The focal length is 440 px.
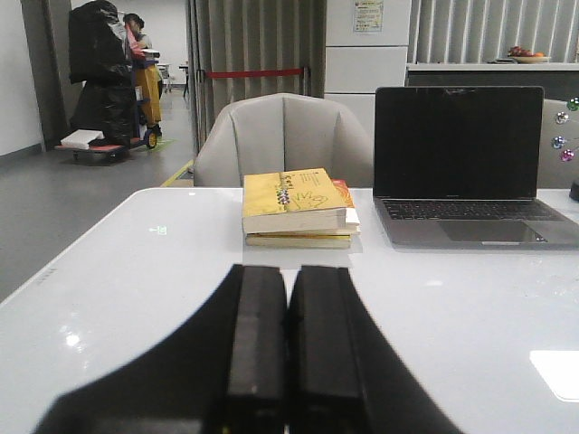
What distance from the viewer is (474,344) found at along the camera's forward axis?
16.96 inches

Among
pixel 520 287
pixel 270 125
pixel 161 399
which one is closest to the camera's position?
pixel 161 399

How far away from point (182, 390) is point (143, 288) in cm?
50.5

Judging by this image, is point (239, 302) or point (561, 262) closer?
point (239, 302)

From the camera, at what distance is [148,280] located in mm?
558

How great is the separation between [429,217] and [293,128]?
56.8 cm

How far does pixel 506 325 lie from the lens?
0.461m

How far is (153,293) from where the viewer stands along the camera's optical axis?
1.735ft

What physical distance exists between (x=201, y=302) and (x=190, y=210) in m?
0.313

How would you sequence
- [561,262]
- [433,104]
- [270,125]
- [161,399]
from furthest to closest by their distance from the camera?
[270,125] > [433,104] > [561,262] > [161,399]

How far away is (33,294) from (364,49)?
9.606ft

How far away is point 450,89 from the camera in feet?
2.604

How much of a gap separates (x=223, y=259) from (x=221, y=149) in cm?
54.5

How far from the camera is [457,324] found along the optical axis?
0.463 m

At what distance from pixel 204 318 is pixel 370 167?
1.035 meters

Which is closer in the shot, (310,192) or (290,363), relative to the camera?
(290,363)

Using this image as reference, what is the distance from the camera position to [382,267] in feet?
1.921

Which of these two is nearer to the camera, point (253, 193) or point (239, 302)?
point (239, 302)

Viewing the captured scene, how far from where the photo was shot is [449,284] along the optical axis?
1.780ft

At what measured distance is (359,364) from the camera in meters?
0.078

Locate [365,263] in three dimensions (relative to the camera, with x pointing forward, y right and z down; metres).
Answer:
(0.597, 0.101, 0.090)

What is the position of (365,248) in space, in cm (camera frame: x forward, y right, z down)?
(64.0, 10.8, 7.4)

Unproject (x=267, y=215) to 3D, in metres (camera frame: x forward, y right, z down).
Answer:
(0.601, -0.031, 0.025)
